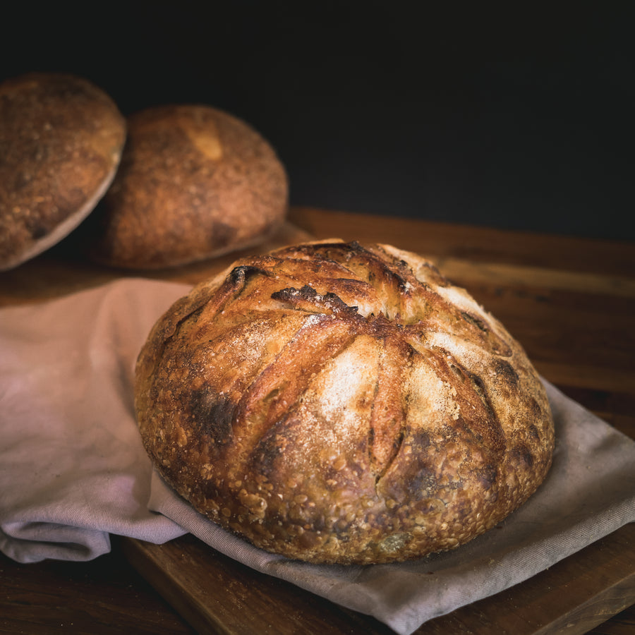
### Can you estimate how wide the round sourdough loaf at pixel (x=341, y=406) actually is? No need to be exact.
0.22 meters

### What depth would a depth sensor at the camera report for the round sourdough loaf at pixel (x=341, y=406)? No need to be exact.
0.57 meters

